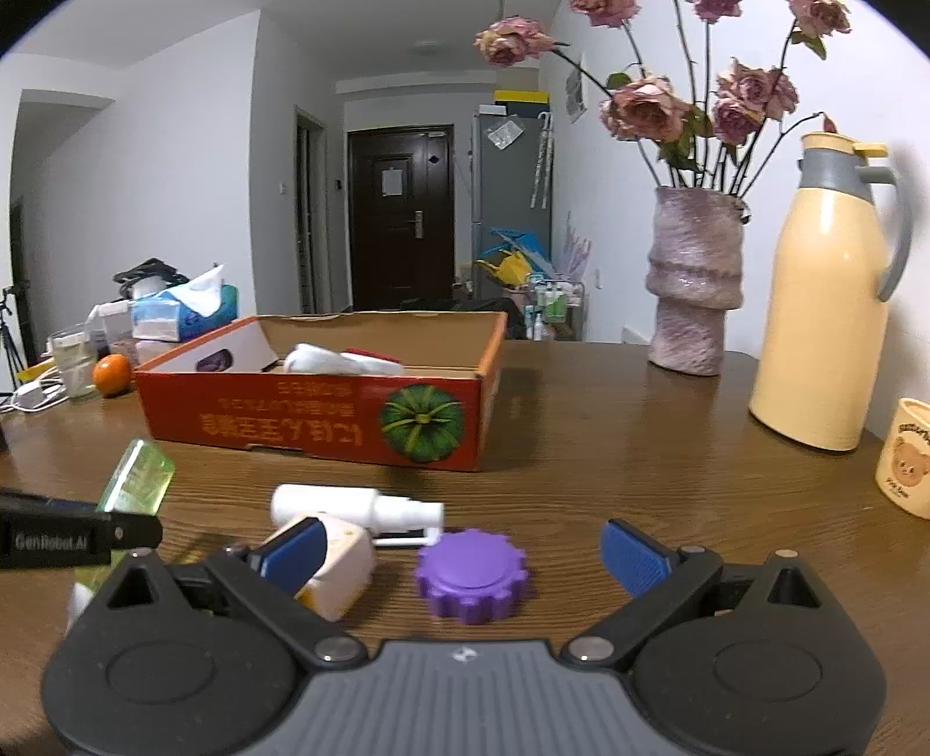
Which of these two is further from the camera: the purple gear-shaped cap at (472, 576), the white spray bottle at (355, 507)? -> The white spray bottle
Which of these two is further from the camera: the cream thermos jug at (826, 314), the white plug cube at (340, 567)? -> The cream thermos jug
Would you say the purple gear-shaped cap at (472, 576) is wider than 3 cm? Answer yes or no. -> Yes
